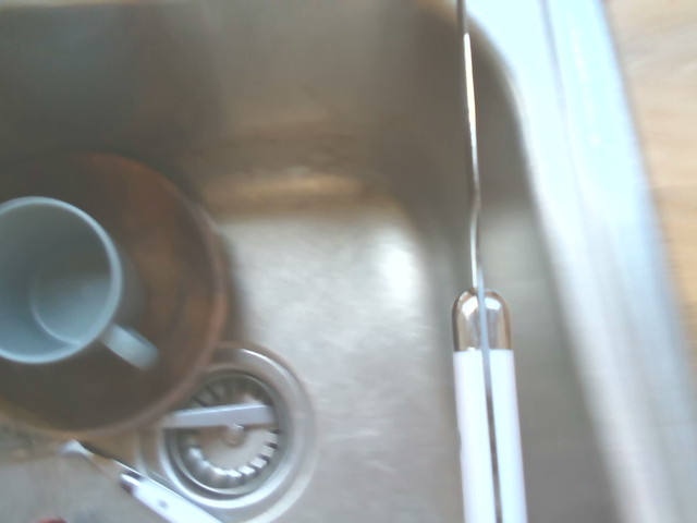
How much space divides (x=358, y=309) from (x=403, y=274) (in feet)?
0.126

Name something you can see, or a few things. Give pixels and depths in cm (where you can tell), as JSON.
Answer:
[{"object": "knife", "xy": [485, 425]}, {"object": "drain", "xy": [233, 436], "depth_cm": 42.7}, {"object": "sink floor", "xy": [359, 294], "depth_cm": 43.8}]

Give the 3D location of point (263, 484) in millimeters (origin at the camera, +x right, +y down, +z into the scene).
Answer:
(-55, 145, 419)

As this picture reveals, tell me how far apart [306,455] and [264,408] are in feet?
0.134

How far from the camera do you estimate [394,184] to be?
0.447 meters

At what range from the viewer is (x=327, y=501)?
16.23 inches

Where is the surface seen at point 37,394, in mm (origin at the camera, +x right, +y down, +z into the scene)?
(-199, 89, 425)

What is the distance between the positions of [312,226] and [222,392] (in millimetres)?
125

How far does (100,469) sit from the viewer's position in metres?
0.419

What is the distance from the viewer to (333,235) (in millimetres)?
445

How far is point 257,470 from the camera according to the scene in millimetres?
422

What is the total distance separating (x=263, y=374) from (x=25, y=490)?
16.3 cm

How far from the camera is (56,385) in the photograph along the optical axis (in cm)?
42.5

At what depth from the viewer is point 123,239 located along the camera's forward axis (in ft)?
1.446

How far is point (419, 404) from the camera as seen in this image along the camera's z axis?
42.4cm
